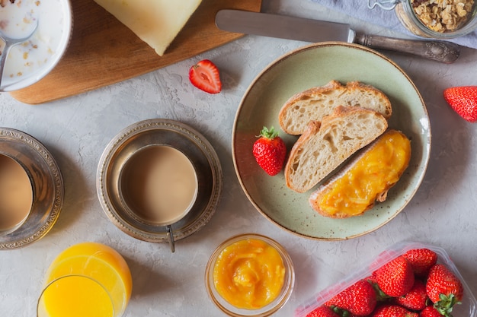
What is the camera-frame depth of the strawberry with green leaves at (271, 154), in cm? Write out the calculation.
Opposite edges: (271, 127), (271, 176)
Actual span across the line of sight ≈ 5.4 cm
Span in pixels = 176 - 127 = 49 px
Focal length ≈ 730 px
Depth = focal length · actual span / span in pixels = 730 · 5.4 / 49 = 80.4 cm
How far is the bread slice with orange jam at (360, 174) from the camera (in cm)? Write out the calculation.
Opposite edges: (320, 214), (409, 140)
Actual span across the line of sight ≈ 12.8 cm
Span in pixels = √((409 - 320)² + (214 - 140)²) = 116 px
Depth = focal length · actual span / span in pixels = 730 · 12.8 / 116 = 80.6 cm
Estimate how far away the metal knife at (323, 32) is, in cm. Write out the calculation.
Opposite edges: (215, 17), (459, 52)
Actual span across the line of sight ≈ 27.4 cm
Span in pixels = √((459 - 215)² + (52 - 17)²) = 246 px
Depth = focal length · actual span / span in pixels = 730 · 27.4 / 246 = 81.3 cm
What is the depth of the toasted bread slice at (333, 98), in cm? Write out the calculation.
Opposite edges: (278, 121), (390, 102)
Actual span across the line of sight ≈ 12.5 cm
Span in pixels = √((390 - 278)² + (121 - 102)²) = 114 px
Depth = focal length · actual span / span in pixels = 730 · 12.5 / 114 = 80.0 cm
